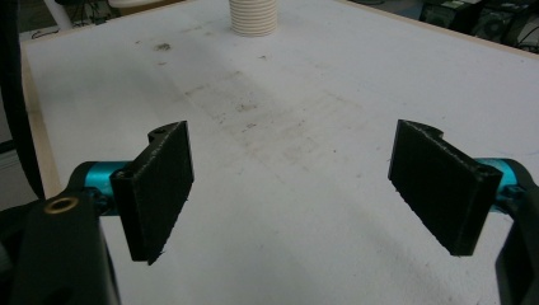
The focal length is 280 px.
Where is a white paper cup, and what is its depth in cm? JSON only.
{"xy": [253, 13], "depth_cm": 40.1}
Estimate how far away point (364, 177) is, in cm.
21.6
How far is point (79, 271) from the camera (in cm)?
4.8
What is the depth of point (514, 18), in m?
1.28
